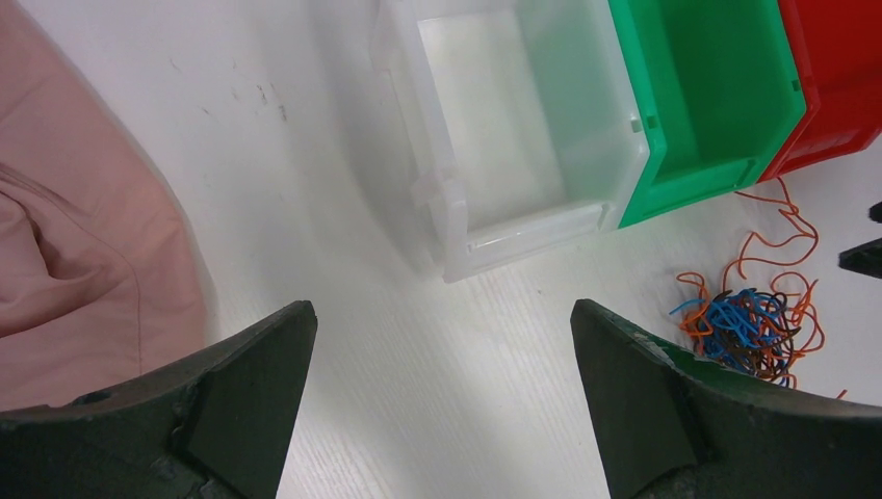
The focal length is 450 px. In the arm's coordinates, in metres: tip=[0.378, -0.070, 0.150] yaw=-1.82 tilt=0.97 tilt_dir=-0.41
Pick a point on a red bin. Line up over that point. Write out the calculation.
Red bin: pixel (834, 35)
Spot straight below the gripper: (396, 295)
Gap right in the image ≈ 0.343 m
Gap up in the image ≈ 0.199 m
Image right, in the arm's axes = (cos(yaw), sin(yaw)) = (cos(-1.82), sin(-1.82)) = (-0.247, -0.969)
Image up, in the arm's axes = (-sin(yaw), cos(yaw)) = (0.969, -0.247)
Move = gap right × image right + gap up × image up = 0.343 × (-0.247, -0.969) + 0.199 × (0.969, -0.247) = (0.108, -0.382) m
New position = tip + move = (0.378, -0.070) + (0.108, -0.382) = (0.486, -0.452) m
Length of the move = √(0.108² + (-0.382)²) = 0.397 m
Lined up already (within 0.02 m)? 0.397 ≥ 0.02, so no
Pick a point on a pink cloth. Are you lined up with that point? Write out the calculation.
Pink cloth: pixel (102, 311)
Spot straight below the gripper: (396, 295)
Gap right in the image ≈ -0.148 m
Gap up in the image ≈ -0.005 m
Image right, in the arm's axes = (cos(yaw), sin(yaw)) = (cos(-1.82), sin(-1.82)) = (-0.247, -0.969)
Image up, in the arm's axes = (-sin(yaw), cos(yaw)) = (0.969, -0.247)
Move = gap right × image right + gap up × image up = -0.148 × (-0.247, -0.969) + (-0.005) × (0.969, -0.247) = (0.032, 0.145) m
New position = tip + move = (0.378, -0.070) + (0.032, 0.145) = (0.410, 0.075) m
Length of the move = √(0.032² + 0.145²) = 0.148 m
Lined up (within 0.02 m)? 0.148 ≥ 0.02, so no
